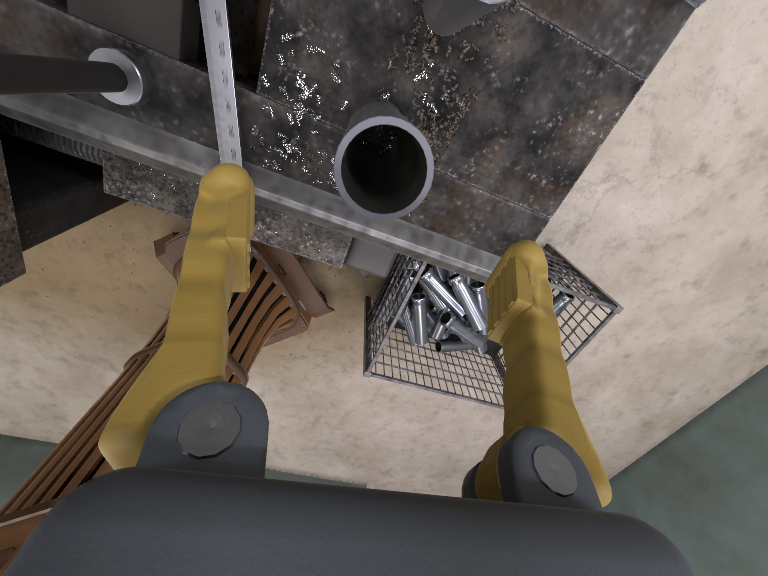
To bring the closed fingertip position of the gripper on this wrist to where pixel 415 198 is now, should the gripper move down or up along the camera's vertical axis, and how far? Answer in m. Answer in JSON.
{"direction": "up", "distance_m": 0.024}

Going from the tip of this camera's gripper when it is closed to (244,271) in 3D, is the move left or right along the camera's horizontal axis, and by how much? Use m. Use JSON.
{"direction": "left", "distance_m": 0.042}

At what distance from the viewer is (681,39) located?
1.006m

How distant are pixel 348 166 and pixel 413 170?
4.0cm

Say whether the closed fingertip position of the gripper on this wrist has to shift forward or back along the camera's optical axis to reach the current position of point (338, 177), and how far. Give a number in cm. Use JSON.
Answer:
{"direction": "forward", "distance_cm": 2.5}

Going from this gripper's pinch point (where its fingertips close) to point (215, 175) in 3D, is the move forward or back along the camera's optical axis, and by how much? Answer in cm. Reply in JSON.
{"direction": "back", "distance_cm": 2.8}

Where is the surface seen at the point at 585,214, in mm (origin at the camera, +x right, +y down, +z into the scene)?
(810, -295, 1299)

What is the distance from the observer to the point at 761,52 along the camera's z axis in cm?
103.2

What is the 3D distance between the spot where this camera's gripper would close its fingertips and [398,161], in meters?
0.143

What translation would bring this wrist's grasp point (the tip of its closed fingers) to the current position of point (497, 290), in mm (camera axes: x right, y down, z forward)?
(45, 23, -5)

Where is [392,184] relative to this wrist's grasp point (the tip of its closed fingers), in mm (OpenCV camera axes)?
(6, -46, 81)

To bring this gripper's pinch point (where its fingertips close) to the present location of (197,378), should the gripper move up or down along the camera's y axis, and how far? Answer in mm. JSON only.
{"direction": "down", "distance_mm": 39}

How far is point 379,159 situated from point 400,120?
155 millimetres

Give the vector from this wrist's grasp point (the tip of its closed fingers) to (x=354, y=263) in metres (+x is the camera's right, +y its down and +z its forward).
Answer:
(-0.042, -0.013, 0.329)

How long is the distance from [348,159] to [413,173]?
0.044 metres

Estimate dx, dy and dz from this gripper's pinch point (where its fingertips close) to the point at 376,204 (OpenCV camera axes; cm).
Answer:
(-0.4, -2.5, 4.8)

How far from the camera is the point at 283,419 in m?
1.900

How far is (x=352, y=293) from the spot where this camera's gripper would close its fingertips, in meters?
1.328

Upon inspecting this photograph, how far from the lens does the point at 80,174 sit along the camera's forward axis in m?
0.443

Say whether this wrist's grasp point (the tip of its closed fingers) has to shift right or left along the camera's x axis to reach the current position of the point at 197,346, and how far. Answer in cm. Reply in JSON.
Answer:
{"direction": "left", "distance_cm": 3.7}
